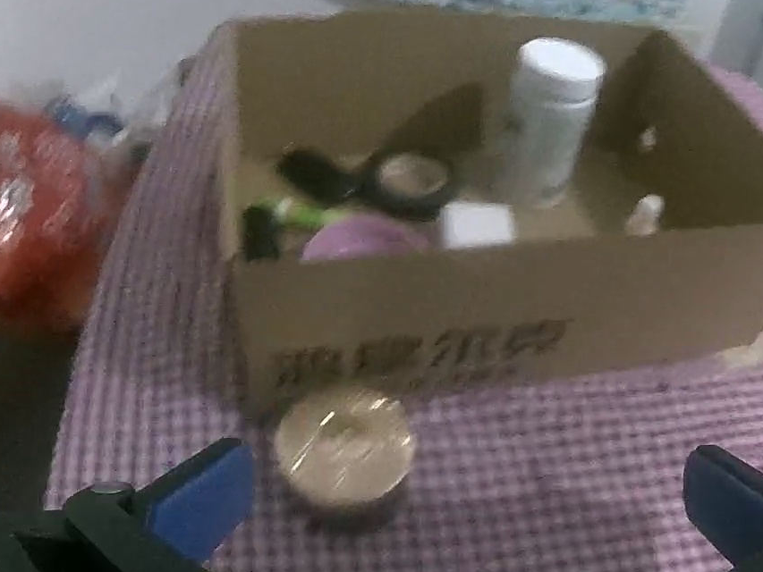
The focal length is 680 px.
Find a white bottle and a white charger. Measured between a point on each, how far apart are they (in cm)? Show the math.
White bottle: at (553, 123), depth ≈ 38.1 cm
White charger: at (477, 226), depth ≈ 37.5 cm
Gap in the image plane ≈ 7.5 cm
Depth gap = 38.1 - 37.5 = 0.6 cm
Distance = √(gap in the image plane² + depth gap²) = √(7.5² + 0.6²) = 7.5 cm
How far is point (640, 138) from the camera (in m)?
0.474
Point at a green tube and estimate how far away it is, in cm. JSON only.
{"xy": [302, 214], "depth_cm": 37.6}
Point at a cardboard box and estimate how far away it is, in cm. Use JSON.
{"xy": [530, 284], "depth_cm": 27.5}
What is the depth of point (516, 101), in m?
0.387
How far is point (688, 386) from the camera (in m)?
0.358
